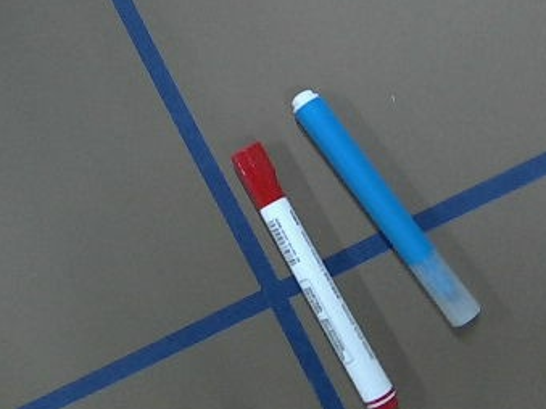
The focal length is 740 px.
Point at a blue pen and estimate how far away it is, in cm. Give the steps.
Position in the image: (314, 116)
Opposite edges: (298, 94), (469, 320)
Size in the image = √((469 − 298)² + (320 − 94)²) = 283 px
True size ≈ 13.2 cm
Distance = focal length × true size / size in the image = 740 × 13.2 / 283 = 34.5 cm
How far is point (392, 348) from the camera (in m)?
0.36
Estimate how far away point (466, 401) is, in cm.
35.3
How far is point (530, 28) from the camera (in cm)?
34.8
